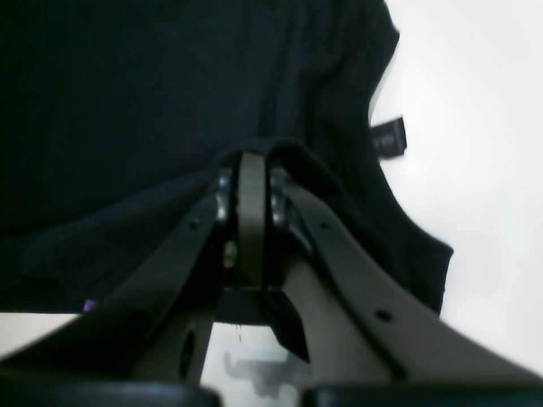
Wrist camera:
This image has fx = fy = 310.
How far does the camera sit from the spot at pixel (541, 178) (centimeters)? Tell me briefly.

Approximately 19.3 cm.

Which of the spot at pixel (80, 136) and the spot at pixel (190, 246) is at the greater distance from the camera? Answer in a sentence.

The spot at pixel (80, 136) sits farther back.

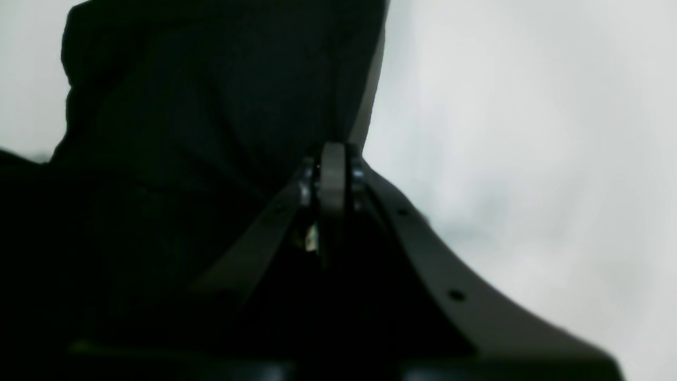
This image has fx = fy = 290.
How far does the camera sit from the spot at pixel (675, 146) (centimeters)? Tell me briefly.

Approximately 16.3 cm.

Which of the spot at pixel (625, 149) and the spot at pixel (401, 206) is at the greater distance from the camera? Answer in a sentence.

The spot at pixel (625, 149) sits farther back.

